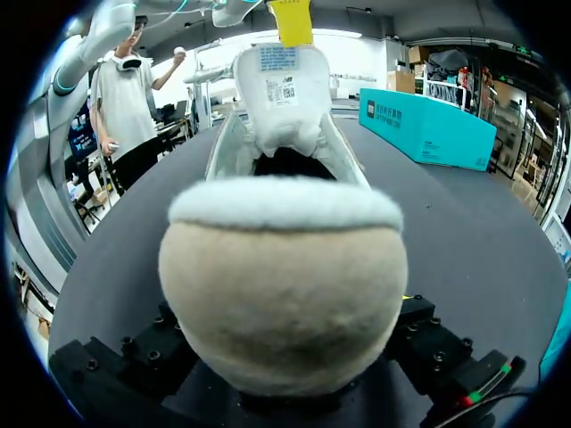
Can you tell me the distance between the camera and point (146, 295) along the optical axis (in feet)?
0.41

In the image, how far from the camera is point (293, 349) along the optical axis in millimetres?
42

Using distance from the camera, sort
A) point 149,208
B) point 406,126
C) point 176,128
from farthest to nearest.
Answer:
point 176,128 → point 406,126 → point 149,208

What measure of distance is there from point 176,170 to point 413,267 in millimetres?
461

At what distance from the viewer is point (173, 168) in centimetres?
36.6

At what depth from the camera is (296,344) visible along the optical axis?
4.2cm

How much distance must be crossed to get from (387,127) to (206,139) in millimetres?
570

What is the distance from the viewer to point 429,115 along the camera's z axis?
24.8cm

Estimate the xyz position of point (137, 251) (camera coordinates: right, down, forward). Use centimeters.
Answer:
(-19.7, 4.0, 16.6)

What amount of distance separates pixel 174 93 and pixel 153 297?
4.22 m

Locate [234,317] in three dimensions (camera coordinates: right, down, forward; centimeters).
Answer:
(-1.6, 2.4, 4.0)

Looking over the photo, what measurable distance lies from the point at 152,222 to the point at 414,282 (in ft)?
1.05

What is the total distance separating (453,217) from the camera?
187mm

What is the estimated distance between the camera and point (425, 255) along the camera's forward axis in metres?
0.15

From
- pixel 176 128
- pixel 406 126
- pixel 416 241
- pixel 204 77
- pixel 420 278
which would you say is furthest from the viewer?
pixel 176 128

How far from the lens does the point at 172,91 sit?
245.7 cm

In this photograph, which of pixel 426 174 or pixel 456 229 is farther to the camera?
pixel 426 174

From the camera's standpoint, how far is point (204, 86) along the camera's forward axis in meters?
1.43

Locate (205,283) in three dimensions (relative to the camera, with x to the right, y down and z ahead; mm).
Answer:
(-23, 16, 40)

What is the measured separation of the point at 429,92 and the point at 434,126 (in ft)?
12.47

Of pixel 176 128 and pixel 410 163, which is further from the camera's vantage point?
pixel 176 128

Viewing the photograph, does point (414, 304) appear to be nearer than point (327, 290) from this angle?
No

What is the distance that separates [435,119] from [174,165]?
0.59 m
